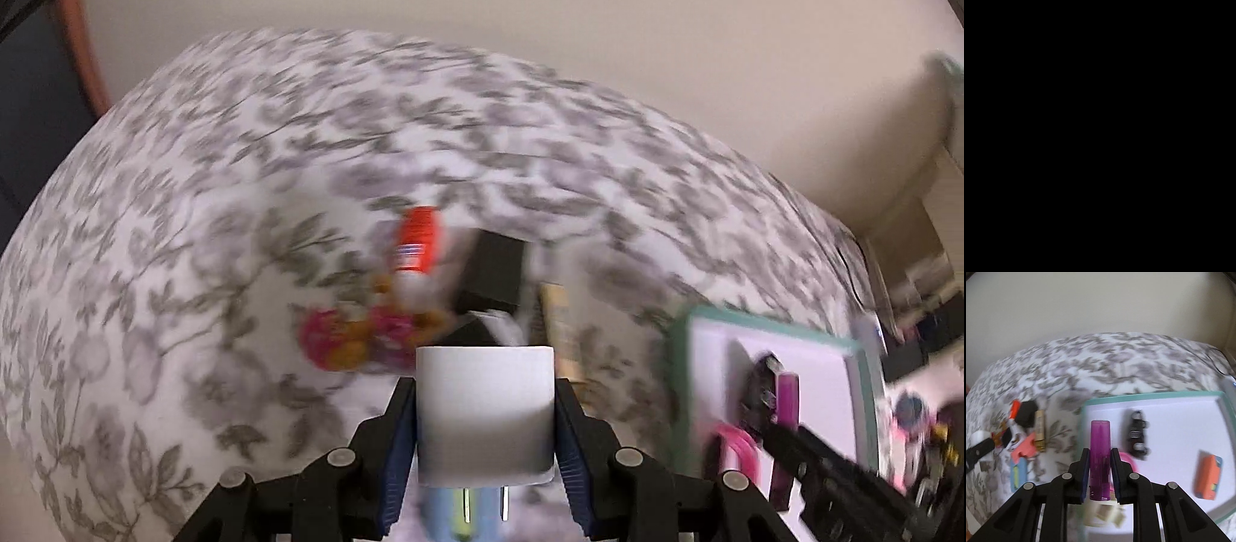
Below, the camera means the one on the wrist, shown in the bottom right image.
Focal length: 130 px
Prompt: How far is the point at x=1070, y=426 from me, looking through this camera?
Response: 22.2 cm.

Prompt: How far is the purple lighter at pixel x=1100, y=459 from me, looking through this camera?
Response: 11.1 cm.

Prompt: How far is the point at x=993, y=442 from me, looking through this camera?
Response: 12.6 cm.

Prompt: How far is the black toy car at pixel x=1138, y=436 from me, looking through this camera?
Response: 15.8 cm.

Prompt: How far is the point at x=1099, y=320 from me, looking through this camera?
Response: 38.0 cm.

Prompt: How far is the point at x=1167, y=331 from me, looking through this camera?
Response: 36.3 cm.

